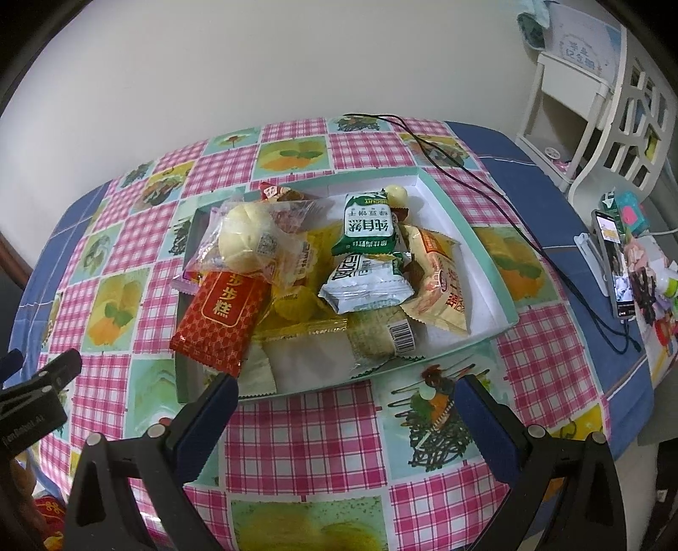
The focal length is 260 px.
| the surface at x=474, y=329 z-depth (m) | 0.216 |
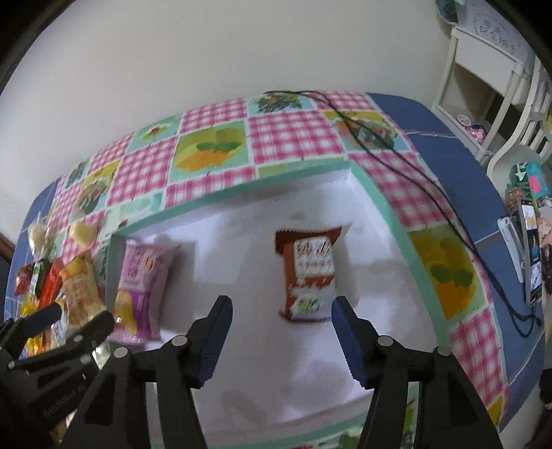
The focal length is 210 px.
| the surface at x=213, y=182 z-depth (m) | 0.249 |
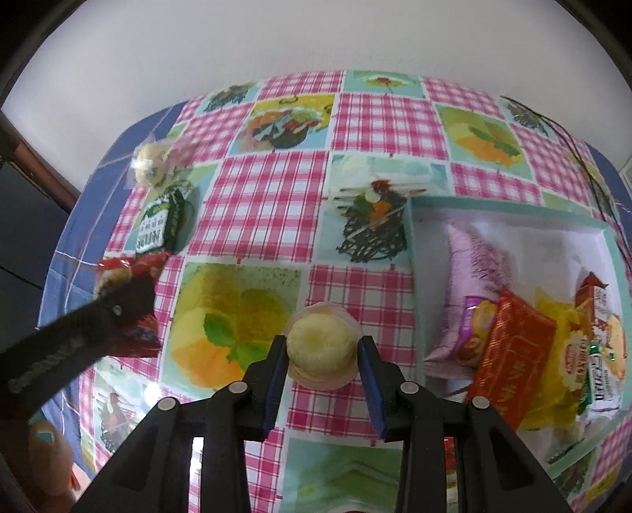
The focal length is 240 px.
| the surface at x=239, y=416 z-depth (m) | 0.064 |
